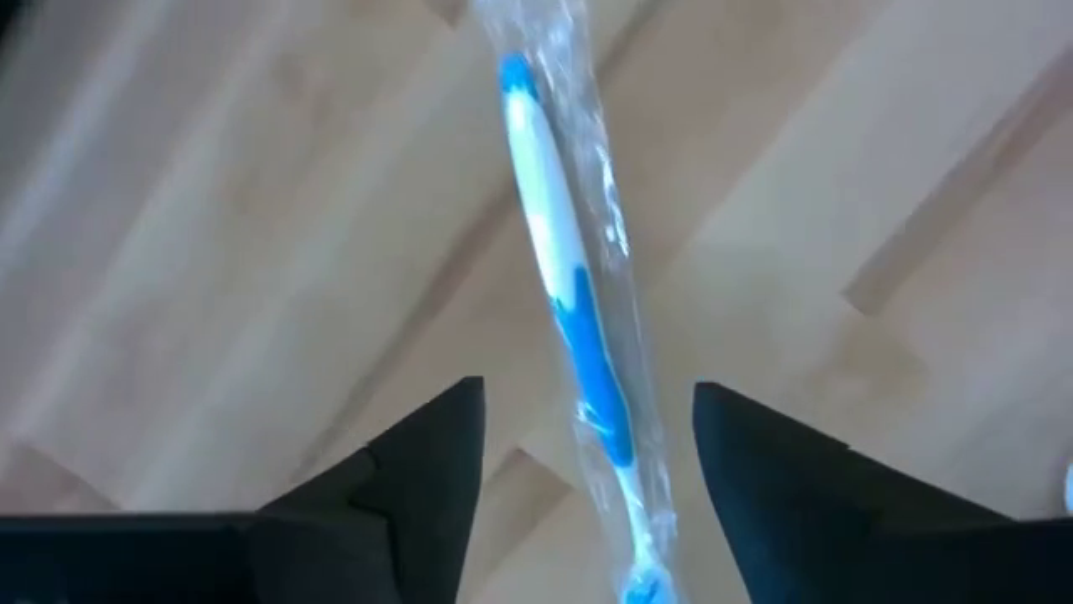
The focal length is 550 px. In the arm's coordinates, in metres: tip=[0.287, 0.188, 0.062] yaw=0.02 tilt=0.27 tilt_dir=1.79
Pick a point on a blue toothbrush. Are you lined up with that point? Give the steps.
Blue toothbrush: pixel (562, 286)
Spot straight below the gripper: (586, 361)
Error right in the picture ≈ -0.007 m
Error up in the picture ≈ 0.022 m
Picture right, in the arm's axes = (cos(yaw), sin(yaw)) = (cos(0.02), sin(0.02)) = (1.000, 0.020)
Picture up, in the arm's axes = (-sin(yaw), cos(yaw)) = (-0.020, 1.000)
Move = error right · picture right + error up · picture up = -0.007 · (1.000, 0.020) + 0.022 · (-0.020, 1.000) = (-0.007, 0.022) m
Goal = tip + move = (0.287, 0.188) + (-0.007, 0.022) = (0.280, 0.210) m
Length of the move = √((-0.007)² + 0.022²) = 0.023 m
Lined up (within 0.02 m)? 0.023 ≥ 0.02, so no
